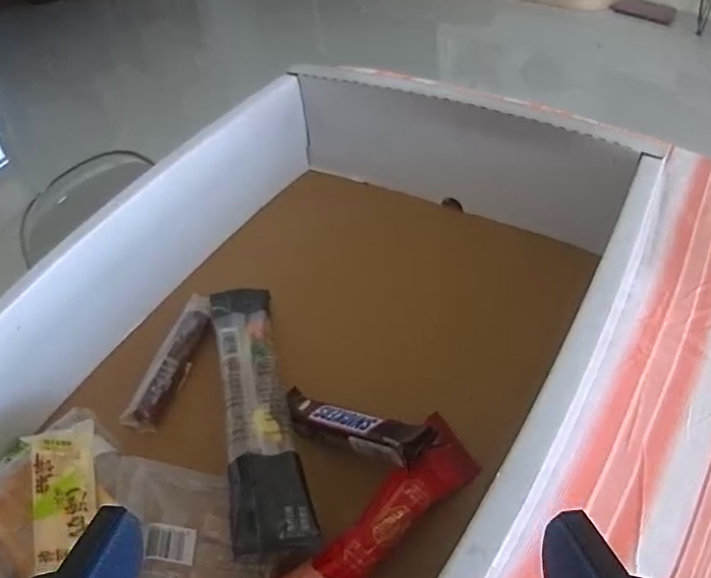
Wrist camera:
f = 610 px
Input: How much distance separates the camera from the yellow-green pack @ (60, 499)?
Output: Depth: 25.4 centimeters.
Input: Tell me how far into the scene the point at (697, 144) sits, measured from the camera.
Output: About 149.1 centimeters from the camera.
Input: What distance is the red pack @ (375, 539) from the camera at?
Output: 26.5 centimeters or so.
Input: Compare the thin dark stick @ (173, 372) with the white-walled cardboard box @ (552, 411): which one is closer to the camera?
Output: It looks like the white-walled cardboard box is nearer.
Input: How much distance separates the camera from the long black stick pack @ (262, 431)?
Output: Around 30.6 centimeters.
Input: Depth reading at the point at (282, 116)?
Output: Its depth is about 47.8 centimeters.
Input: Which is nearest the camera out of the point at (439, 3) and the point at (653, 556)?
Output: It's the point at (653, 556).
